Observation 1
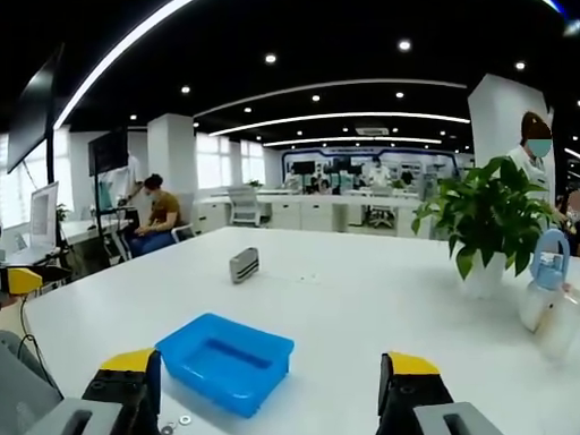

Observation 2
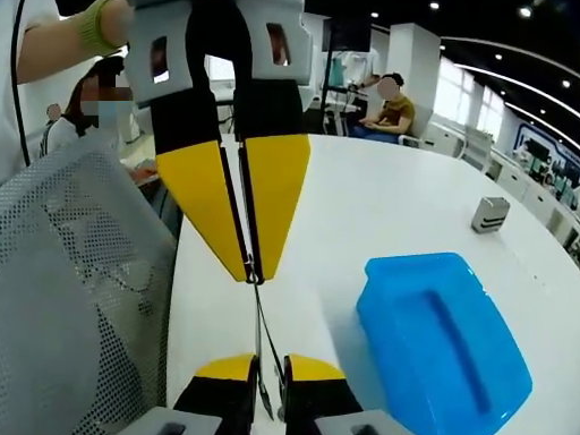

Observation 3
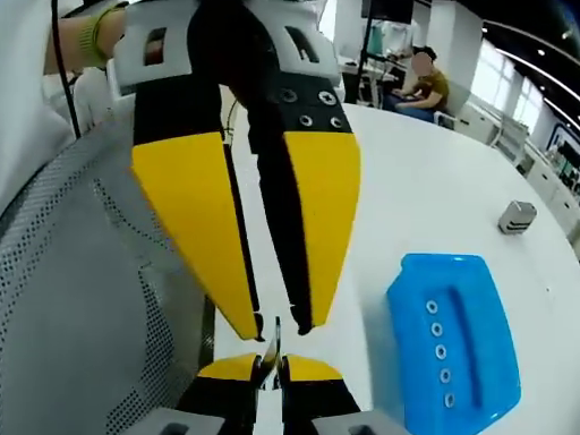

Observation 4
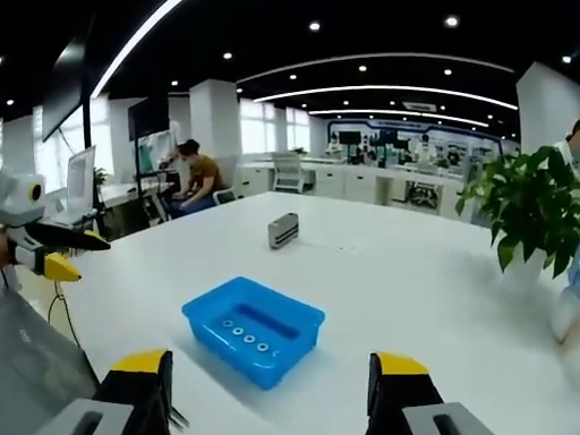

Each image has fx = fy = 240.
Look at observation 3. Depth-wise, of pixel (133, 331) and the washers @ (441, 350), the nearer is pixel (133, 331).
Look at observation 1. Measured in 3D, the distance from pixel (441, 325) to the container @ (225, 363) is 15.7 inches.
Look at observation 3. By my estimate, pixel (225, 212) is 2.5 inches from the camera.
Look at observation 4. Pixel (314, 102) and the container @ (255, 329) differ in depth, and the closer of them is the container @ (255, 329).
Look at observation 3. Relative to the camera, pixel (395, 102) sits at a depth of 69.0 inches.
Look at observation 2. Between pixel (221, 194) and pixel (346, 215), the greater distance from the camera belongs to pixel (346, 215).
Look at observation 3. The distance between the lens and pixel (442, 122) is 62.7 inches.
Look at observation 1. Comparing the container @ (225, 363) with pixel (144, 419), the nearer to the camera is pixel (144, 419).
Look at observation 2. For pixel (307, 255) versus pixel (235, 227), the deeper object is pixel (307, 255).
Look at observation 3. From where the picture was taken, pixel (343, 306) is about 8.1 inches away.
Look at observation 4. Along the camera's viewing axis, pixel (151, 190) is 78.2 inches out.
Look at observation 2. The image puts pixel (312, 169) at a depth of 18.4 inches.
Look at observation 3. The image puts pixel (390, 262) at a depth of 9.8 inches.
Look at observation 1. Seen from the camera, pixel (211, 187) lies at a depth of 219.0 inches.
